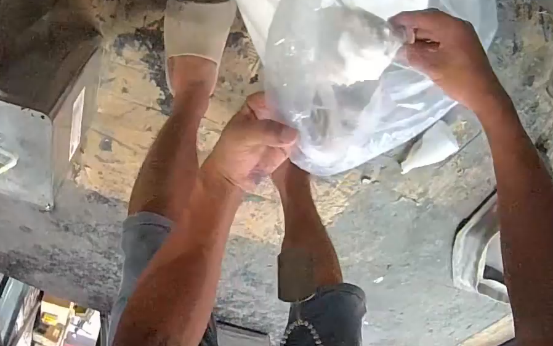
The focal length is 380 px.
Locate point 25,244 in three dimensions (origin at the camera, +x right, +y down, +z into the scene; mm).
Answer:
(-907, 292, 1163)

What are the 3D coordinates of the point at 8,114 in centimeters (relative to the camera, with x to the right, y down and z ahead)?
(-40.6, -8.2, 46.8)

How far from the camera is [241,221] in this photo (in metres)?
1.108

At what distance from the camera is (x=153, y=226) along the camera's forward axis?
47.7 centimetres

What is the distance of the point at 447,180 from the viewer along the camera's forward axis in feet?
3.458

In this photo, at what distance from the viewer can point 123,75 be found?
74.2 cm

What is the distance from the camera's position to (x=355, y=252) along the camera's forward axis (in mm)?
1274

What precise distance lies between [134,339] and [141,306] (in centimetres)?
3.8

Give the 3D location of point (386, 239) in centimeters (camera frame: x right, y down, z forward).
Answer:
(37.4, 22.6, 123.4)

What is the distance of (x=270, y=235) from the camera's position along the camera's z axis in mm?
1148

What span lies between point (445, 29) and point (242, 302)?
131.0 centimetres

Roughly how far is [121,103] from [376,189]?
0.711 m

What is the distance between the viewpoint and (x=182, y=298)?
36.6 cm

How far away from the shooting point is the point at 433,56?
1.275ft

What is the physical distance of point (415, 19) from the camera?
40.9 centimetres
